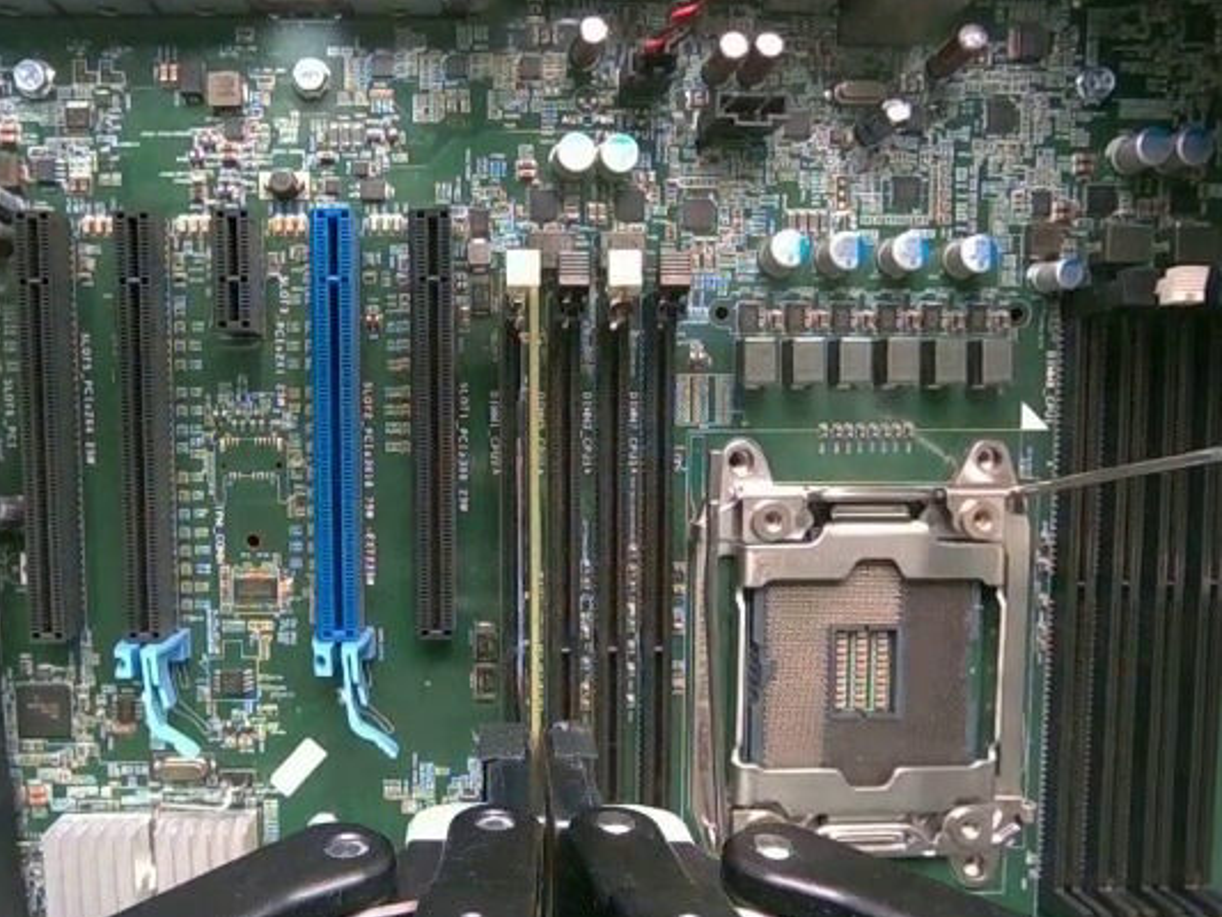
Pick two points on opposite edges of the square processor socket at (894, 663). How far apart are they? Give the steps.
Physical span ≈ 7.4 cm
Edge pixels: (705, 663), (1025, 663)
Span in the image = 1025 - 705 = 320 px
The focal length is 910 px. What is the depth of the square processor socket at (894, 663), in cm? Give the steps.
Distance from the camera = focal length × physical span / span in the image = 910 × 7.4 / 320 = 21.0 cm
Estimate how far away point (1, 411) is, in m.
0.195
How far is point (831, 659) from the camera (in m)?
0.201
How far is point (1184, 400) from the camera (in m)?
0.201
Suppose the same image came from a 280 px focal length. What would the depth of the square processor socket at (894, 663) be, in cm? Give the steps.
Distance from the camera = focal length × physical span / span in the image = 280 × 7.4 / 320 = 6.5 cm
